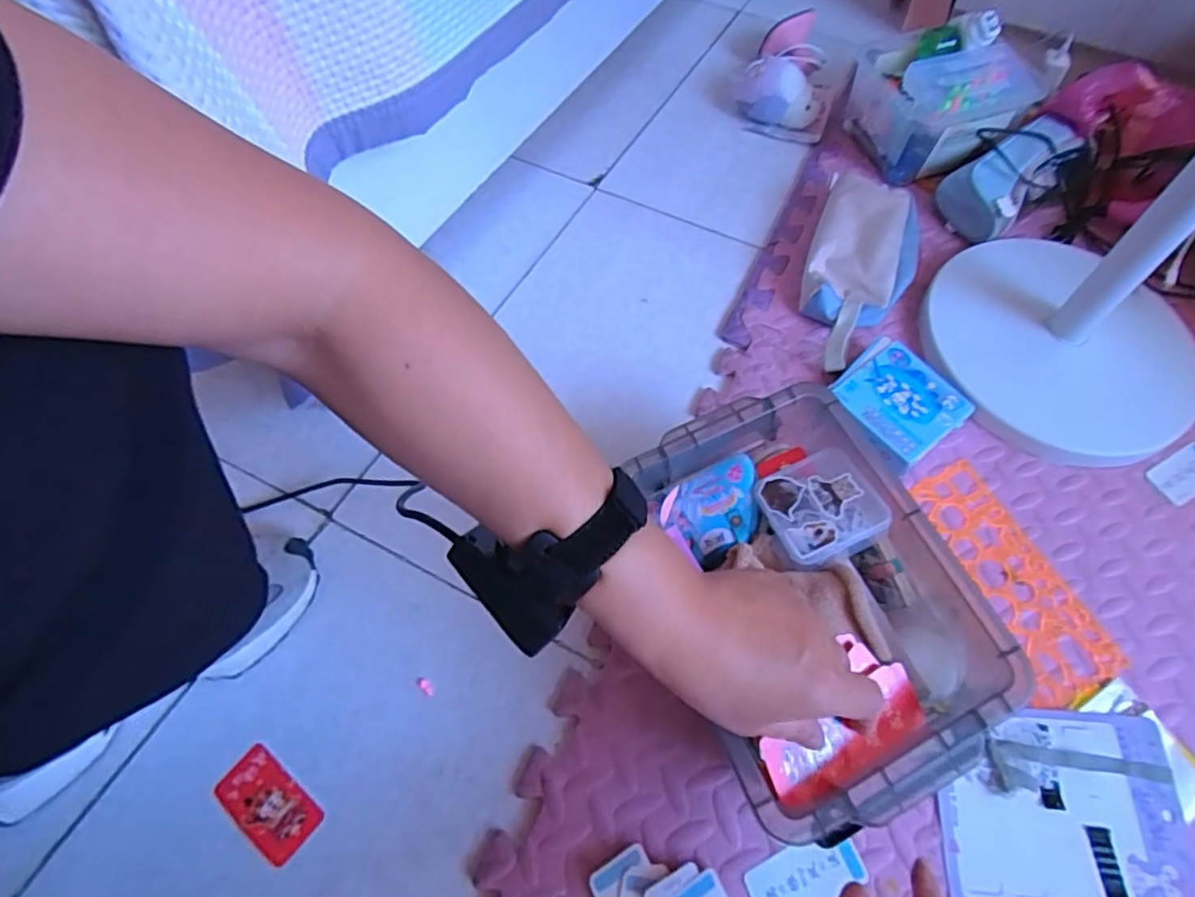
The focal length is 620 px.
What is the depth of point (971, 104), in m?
0.736
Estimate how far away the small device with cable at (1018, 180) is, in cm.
77.5
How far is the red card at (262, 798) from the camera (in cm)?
45.2
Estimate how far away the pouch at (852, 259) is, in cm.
70.4
